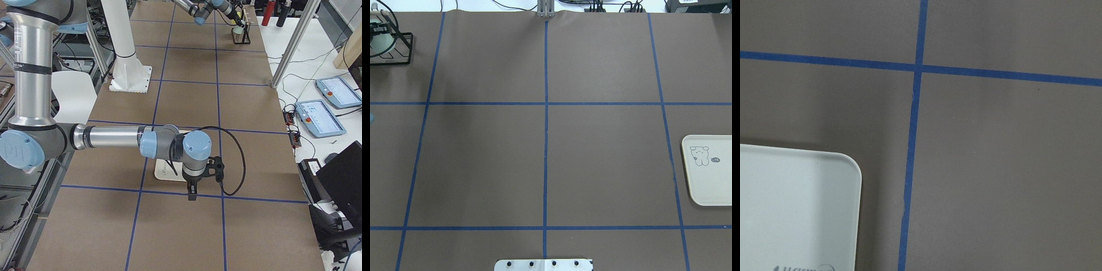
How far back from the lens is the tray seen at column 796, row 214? 36.0 centimeters
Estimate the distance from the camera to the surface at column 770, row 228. 36.1 centimeters
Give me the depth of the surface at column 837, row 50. 35.6 centimeters
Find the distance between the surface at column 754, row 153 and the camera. 35.8 centimeters
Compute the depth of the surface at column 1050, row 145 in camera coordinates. 35.9 centimeters
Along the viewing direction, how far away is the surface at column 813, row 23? 35.5 centimeters
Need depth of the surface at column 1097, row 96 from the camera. 35.6 centimeters
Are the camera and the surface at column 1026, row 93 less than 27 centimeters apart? No
